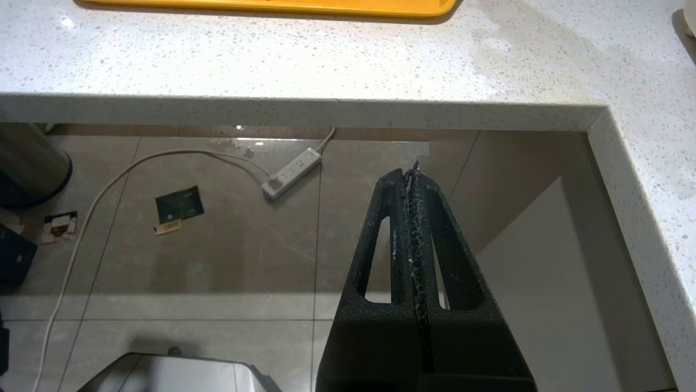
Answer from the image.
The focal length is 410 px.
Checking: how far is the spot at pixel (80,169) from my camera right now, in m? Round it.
1.32m

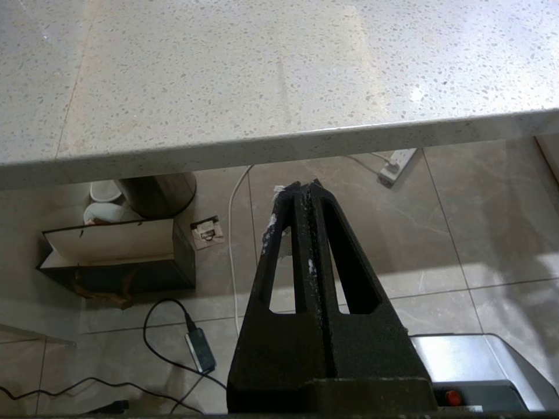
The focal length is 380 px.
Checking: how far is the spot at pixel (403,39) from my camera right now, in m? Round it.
0.35m

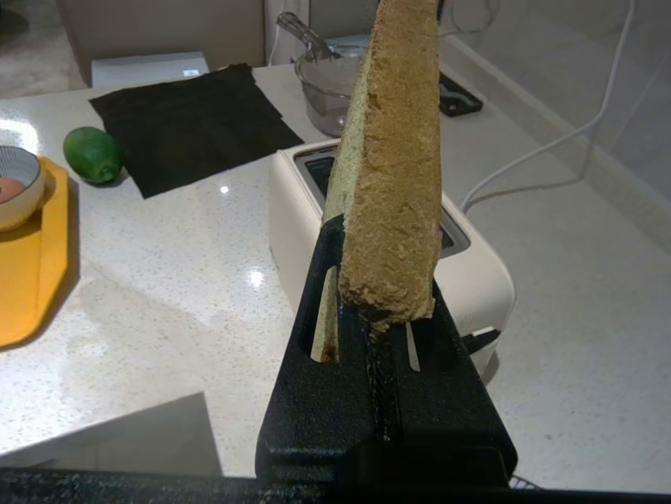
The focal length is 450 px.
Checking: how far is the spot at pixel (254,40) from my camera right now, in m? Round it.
2.18m

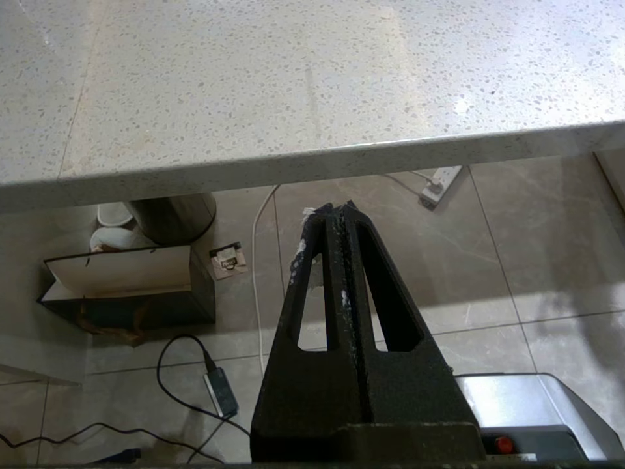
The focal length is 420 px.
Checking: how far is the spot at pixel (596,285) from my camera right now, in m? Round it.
1.15m

